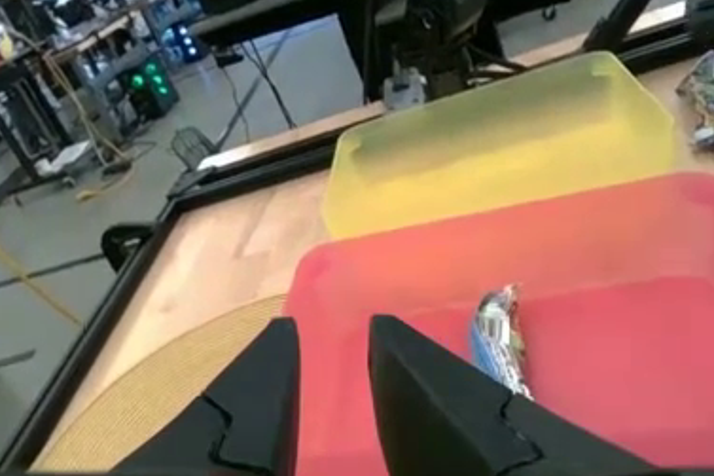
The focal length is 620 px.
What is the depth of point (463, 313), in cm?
42.5
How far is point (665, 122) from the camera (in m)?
0.418
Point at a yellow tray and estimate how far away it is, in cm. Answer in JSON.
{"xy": [563, 129], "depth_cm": 56.2}
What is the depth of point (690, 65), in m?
0.602
